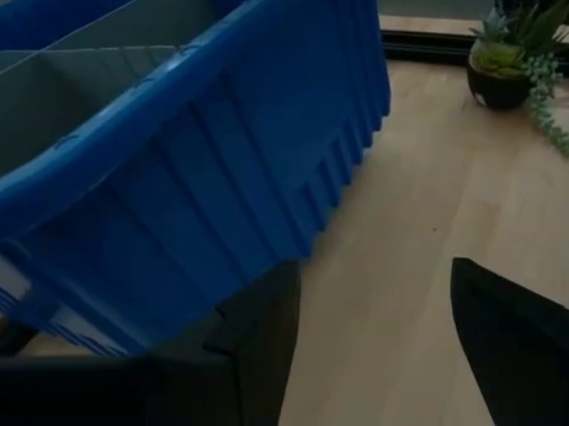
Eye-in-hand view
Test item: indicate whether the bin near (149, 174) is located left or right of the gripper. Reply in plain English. left
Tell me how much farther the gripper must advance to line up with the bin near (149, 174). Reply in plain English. About 8.3 centimeters along the axis.
